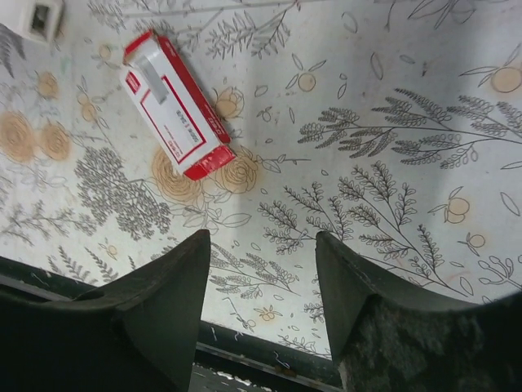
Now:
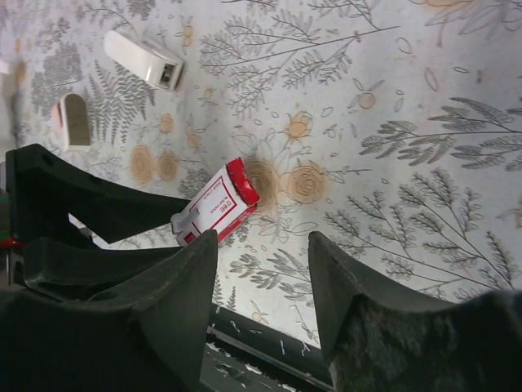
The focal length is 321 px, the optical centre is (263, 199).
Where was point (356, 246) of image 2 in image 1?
[292, 238]
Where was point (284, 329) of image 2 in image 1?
[217, 321]
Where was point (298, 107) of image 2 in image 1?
[226, 82]
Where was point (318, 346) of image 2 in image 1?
[254, 335]
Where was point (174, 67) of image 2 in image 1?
[50, 9]
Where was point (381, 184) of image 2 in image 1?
[320, 175]
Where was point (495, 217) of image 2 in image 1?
[427, 212]
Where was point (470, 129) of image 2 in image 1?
[411, 124]
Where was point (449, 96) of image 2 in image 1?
[394, 87]
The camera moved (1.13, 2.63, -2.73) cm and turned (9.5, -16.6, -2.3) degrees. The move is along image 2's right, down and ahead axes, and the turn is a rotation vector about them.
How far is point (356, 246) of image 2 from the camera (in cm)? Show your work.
Match in image 1: (292, 238)
Lens distortion: small
Corrected for the turn = (292, 238) rotated by (-9.5, 16.6, 2.3) degrees = (391, 302)
Parallax in y = 302 - 246 = 56 px
Pixels from centre = 302 - 199 = 103 px
Depth = (focal length * move down - pixels from centre * move ahead) / parallax = (321 * 2.63 - 103 * (-2.73)) / 56 = (844.23 - (-281.19)) / 56 = 1125.42 / 56 = 20.1 cm
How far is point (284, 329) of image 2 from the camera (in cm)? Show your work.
Match in image 1: (217, 321)
Lens distortion: small
Corrected for the turn = (217, 321) rotated by (-9.5, 16.6, 2.3) degrees = (304, 386)
Parallax in y = 386 - 329 = 57 px
Pixels from centre = 386 - 199 = 187 px
Depth = (focal length * move down - pixels from centre * move ahead) / parallax = (321 * 2.63 - 187 * (-2.73)) / 57 = (844.23 - (-510.51)) / 57 = 1354.74 / 57 = 23.8 cm
